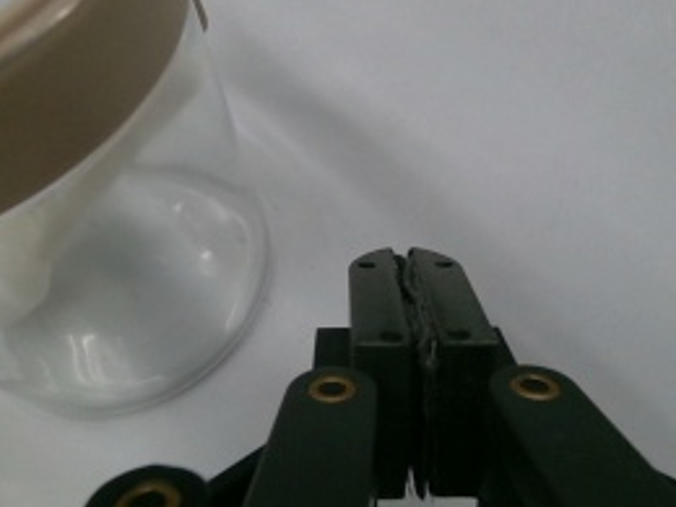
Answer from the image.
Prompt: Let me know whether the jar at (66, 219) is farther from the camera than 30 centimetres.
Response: no

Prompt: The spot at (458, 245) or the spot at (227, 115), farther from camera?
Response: the spot at (227, 115)

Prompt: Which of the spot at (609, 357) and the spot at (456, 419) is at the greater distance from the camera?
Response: the spot at (609, 357)

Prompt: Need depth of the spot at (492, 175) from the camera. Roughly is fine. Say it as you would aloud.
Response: sixteen centimetres

